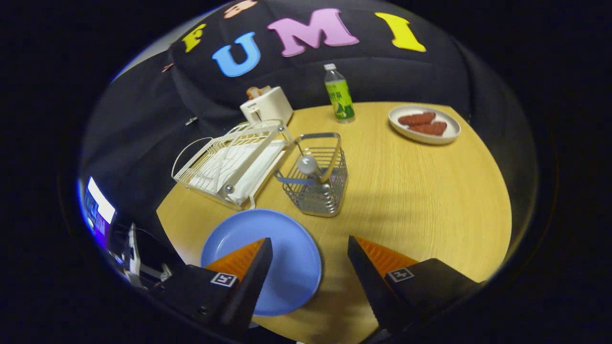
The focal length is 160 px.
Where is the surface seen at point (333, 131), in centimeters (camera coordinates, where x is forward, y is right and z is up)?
(42.7, 6.8, 15.6)

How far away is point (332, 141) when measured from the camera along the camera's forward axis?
39.0 centimetres

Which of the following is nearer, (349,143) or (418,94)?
(349,143)

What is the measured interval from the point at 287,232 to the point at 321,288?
0.108m

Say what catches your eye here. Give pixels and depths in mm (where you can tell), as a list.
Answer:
- blue plate (281,260): 191 mm
- white toaster (266,105): 438 mm
- lit screen (97,208)
- wooden table (420,190): 205 mm
- green-labelled bottle (339,95): 356 mm
- metal mesh basket (318,176)

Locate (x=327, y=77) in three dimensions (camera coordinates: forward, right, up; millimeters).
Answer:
(334, 46, 312)

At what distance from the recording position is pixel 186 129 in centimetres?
85.3

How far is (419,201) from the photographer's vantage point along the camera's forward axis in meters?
0.195

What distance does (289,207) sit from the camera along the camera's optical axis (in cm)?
27.9

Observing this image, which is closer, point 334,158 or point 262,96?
point 334,158

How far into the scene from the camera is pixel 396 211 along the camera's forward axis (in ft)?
0.660

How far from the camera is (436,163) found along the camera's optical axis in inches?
8.80

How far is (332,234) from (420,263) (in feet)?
0.513

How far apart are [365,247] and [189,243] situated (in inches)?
15.85

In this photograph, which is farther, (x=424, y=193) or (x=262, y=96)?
(x=262, y=96)

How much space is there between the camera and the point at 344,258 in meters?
0.180

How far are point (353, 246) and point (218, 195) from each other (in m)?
0.230

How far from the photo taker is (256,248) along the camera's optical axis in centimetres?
12.0
